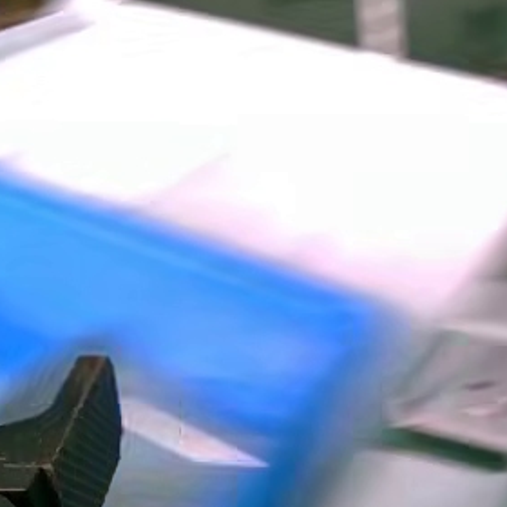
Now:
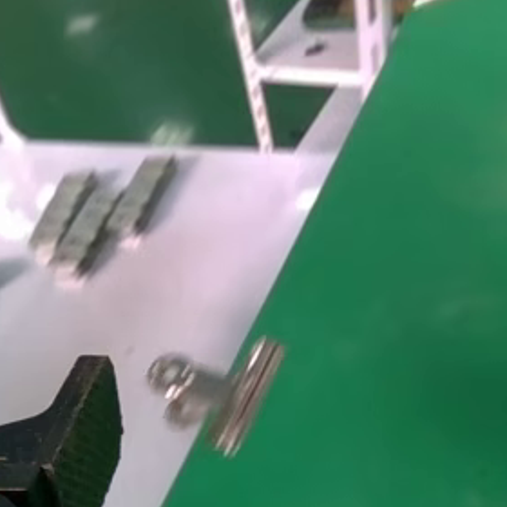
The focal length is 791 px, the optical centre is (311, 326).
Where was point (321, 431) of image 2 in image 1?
out of view
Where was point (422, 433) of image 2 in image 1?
out of view
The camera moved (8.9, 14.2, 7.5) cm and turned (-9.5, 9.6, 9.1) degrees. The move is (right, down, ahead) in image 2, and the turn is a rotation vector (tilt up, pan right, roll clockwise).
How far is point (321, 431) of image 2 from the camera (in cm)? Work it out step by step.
Same point in image 1: out of view, so can't triangulate
Depth: about 39.8 cm
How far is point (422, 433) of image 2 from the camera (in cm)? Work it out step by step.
Same point in image 1: out of view, so can't triangulate
Depth: about 38.8 cm
